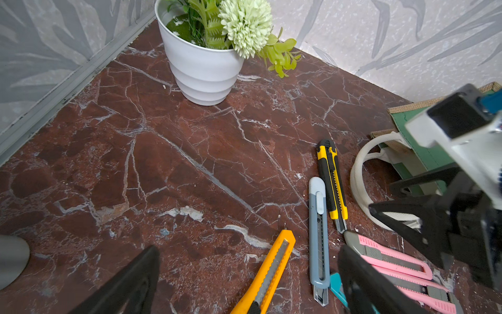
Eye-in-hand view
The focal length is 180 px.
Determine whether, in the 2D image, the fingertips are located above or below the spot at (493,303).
Above.
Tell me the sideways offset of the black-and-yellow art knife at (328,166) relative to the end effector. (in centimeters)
Right: 14.0 centimeters.
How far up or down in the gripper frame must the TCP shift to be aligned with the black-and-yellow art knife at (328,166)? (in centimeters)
Down: 6.8 centimeters.
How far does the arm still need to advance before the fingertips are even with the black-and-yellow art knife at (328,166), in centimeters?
21.0 centimeters.
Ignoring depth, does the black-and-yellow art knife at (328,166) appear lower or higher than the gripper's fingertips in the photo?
Higher.
